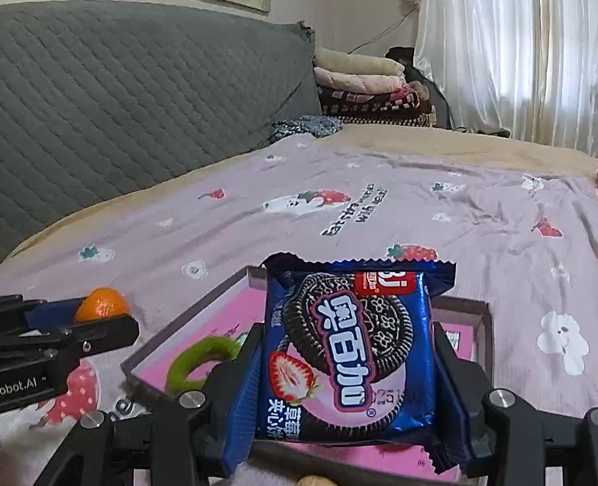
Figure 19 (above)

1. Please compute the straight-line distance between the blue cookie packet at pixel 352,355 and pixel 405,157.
38.5 inches
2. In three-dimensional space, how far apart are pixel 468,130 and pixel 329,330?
107.8 inches
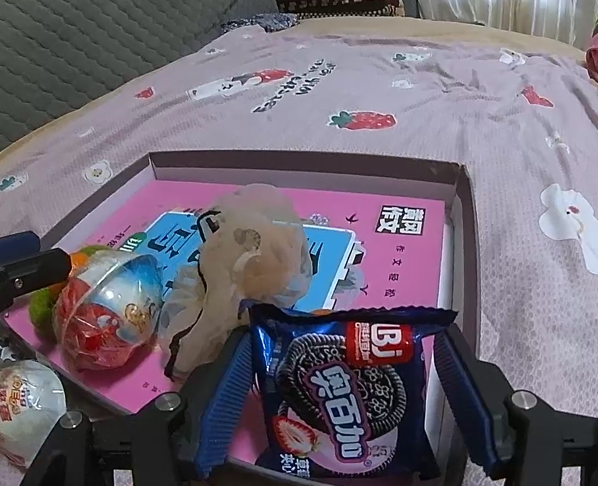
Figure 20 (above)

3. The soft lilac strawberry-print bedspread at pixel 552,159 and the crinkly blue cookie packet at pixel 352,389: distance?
12.8 inches
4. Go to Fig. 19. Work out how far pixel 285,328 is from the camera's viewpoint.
4.1 inches
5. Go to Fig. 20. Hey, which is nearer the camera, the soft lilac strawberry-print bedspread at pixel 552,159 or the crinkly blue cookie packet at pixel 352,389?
the crinkly blue cookie packet
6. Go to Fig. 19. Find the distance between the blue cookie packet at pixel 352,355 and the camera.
3.8 inches
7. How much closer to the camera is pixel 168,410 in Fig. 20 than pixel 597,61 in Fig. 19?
63.2 inches
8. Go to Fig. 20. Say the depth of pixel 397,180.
10.2 inches
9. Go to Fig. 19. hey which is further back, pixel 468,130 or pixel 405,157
pixel 468,130
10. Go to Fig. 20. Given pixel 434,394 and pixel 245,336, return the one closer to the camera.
pixel 245,336
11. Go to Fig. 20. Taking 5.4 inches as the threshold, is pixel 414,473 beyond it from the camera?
no
